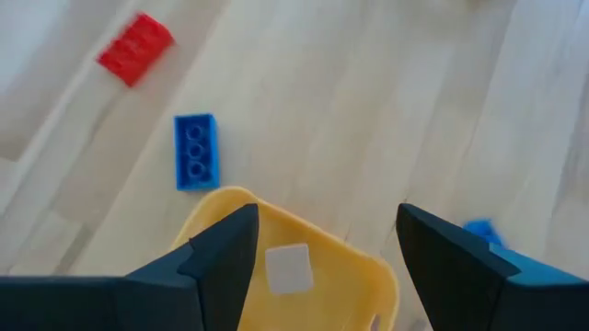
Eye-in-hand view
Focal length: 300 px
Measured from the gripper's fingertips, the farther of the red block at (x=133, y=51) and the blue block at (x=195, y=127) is the red block.
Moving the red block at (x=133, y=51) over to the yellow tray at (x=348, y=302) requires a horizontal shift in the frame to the right.
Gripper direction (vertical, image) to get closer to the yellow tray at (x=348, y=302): down.
